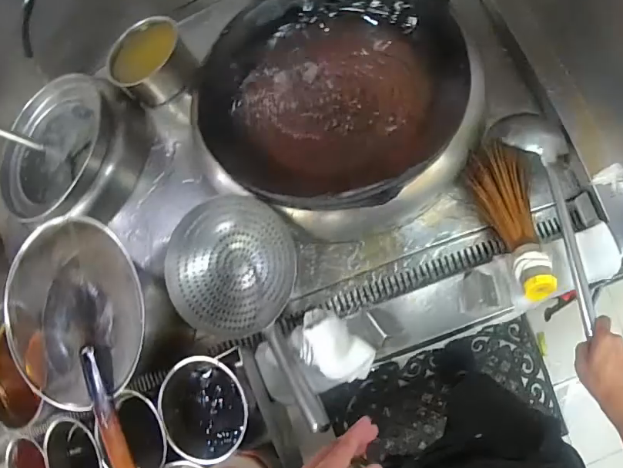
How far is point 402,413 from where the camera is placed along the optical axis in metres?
1.425

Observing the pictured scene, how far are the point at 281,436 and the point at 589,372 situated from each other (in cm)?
49.7

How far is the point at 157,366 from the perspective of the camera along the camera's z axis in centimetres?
72.3

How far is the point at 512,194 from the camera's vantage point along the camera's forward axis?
720mm

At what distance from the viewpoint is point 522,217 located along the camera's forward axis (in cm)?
69.8

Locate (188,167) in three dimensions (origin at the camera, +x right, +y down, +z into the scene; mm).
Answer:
(-260, -144, 970)

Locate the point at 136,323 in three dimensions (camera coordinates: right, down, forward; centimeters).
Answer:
(-26.4, 11.7, 66.0)

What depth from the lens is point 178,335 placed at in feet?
2.586

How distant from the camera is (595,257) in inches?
27.78

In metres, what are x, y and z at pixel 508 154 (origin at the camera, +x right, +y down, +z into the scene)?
(0.323, -0.144, 0.745)

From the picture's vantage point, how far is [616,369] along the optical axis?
1.710ft

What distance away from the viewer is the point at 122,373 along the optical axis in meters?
0.657

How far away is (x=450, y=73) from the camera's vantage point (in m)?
0.769
